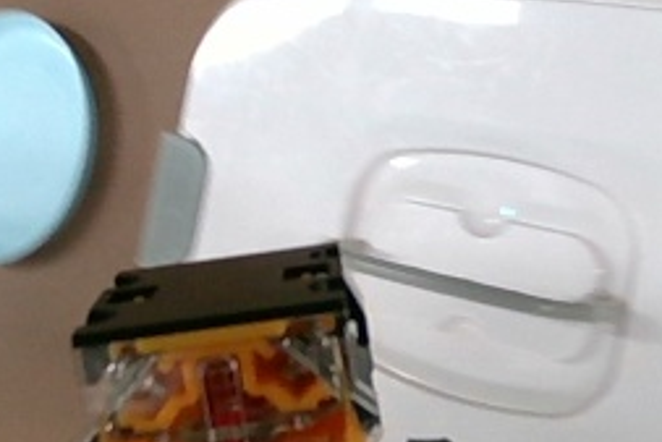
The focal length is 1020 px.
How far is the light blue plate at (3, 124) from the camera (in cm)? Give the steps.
Real size ≈ 18.3 cm
Opposite edges: (3, 11), (3, 262)
Size in the image = 262 - 11 = 251 px
Depth = focal length · real size / size in the image = 1020 · 18.3 / 251 = 74.4 cm
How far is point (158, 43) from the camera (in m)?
0.693
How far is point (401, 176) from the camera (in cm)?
42.1
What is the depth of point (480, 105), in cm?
40.8
